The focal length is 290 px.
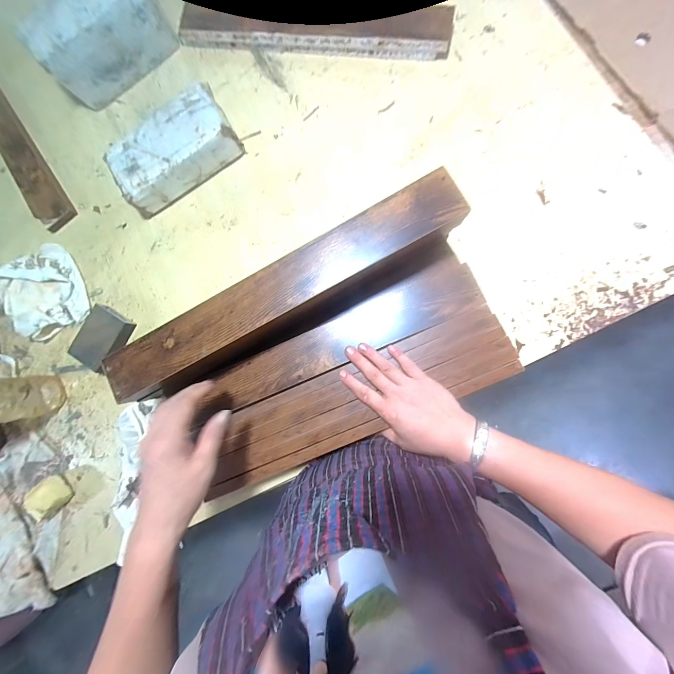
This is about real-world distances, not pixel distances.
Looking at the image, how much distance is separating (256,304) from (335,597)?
0.27 m

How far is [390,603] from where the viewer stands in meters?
0.18

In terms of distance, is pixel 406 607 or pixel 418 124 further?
pixel 418 124

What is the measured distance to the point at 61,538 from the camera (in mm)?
494

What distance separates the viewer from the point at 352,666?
0.17 meters

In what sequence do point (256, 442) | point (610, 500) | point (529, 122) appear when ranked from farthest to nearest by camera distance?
1. point (529, 122)
2. point (256, 442)
3. point (610, 500)

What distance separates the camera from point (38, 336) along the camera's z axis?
48.7 cm

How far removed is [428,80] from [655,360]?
1420mm

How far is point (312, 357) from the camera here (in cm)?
39.8

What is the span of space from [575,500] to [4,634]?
2.14 m

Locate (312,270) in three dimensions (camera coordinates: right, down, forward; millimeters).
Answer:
(-28, -75, 326)

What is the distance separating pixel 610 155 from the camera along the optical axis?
1.402 feet

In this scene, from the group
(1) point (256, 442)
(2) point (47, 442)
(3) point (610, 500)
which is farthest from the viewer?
(2) point (47, 442)

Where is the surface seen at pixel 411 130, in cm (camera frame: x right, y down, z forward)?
(12.3, -33.9, 47.3)

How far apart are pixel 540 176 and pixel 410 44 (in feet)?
0.96

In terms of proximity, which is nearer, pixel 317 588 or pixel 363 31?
pixel 317 588

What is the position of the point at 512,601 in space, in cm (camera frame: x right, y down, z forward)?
(9.3, 14.0, 15.2)

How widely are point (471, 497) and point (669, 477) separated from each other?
1.65m

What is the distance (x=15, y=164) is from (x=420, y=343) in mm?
794

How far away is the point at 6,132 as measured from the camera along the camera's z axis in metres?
0.55

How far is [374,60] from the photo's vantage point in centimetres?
48.5

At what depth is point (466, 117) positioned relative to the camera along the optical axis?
1.512 feet

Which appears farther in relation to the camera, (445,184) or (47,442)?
(47,442)
